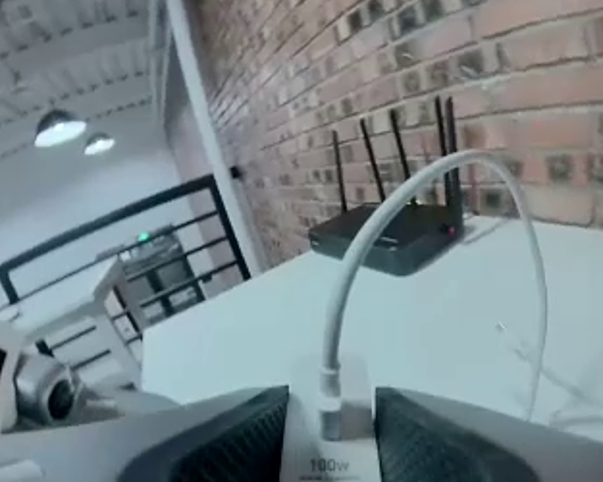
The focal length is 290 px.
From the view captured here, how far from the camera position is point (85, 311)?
818 mm

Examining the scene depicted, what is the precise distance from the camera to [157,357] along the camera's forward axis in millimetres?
387

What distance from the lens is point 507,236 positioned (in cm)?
37.7

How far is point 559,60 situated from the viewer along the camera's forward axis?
0.26 meters

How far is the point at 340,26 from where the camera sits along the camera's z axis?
1.974 ft

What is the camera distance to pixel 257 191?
1640 millimetres

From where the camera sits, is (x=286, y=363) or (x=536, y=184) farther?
(x=536, y=184)

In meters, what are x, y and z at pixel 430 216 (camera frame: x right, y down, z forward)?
(0.202, -0.039, 0.426)

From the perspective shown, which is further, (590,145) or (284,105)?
(284,105)

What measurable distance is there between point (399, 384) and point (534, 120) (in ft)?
1.36

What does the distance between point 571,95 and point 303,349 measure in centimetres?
47.9

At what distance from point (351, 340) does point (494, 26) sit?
0.49 meters

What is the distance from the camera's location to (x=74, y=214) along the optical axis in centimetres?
425.2

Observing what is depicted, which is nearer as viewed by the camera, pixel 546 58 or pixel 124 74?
pixel 546 58

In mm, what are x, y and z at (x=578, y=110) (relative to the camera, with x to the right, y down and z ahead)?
(366, -181, 268)

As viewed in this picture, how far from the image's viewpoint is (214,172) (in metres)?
1.58

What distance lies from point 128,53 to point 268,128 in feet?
11.47

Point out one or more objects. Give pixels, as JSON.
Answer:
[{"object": "charger", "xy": [328, 475]}]
